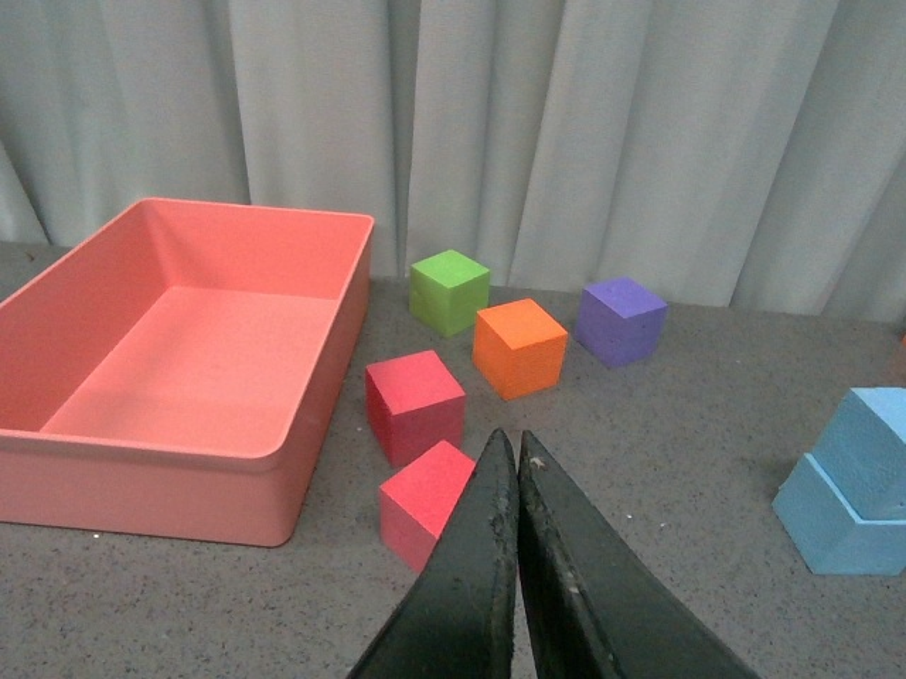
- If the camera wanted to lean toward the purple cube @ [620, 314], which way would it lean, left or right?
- Right.
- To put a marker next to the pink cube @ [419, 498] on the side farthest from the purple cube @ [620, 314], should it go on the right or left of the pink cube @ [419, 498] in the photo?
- Left.
